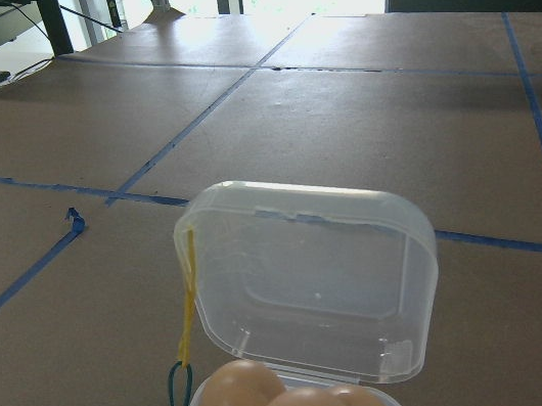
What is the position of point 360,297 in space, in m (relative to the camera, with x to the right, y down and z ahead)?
(0.039, 0.042, 0.209)

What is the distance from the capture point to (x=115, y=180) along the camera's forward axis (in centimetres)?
49.4

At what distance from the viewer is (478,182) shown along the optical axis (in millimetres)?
436

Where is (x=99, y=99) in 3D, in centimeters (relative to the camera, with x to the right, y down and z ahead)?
(-25.6, -15.4, 71.5)

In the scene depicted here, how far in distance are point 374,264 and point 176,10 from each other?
115.9 centimetres

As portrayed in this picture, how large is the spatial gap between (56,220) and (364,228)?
1.129ft

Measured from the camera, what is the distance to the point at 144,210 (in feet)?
1.444

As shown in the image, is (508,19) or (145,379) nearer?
(145,379)

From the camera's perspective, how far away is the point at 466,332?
0.291 m

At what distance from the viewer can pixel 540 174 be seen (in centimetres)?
43.9

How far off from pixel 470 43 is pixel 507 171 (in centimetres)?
44.9

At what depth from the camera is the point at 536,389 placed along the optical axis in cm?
25.4

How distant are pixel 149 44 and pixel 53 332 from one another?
78.6 cm

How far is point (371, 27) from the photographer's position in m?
0.959

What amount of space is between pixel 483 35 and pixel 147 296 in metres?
0.778

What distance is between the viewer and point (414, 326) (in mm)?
202

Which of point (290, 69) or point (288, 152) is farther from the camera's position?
point (290, 69)

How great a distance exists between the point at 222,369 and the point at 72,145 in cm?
45.6

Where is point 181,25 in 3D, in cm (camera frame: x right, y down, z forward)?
(-20.6, -41.1, 110.7)

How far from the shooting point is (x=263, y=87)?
2.303 feet

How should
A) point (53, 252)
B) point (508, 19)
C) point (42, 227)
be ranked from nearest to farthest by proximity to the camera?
point (53, 252)
point (42, 227)
point (508, 19)

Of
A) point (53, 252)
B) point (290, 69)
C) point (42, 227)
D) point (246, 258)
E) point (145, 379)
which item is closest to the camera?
point (246, 258)

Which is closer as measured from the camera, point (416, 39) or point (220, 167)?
point (220, 167)
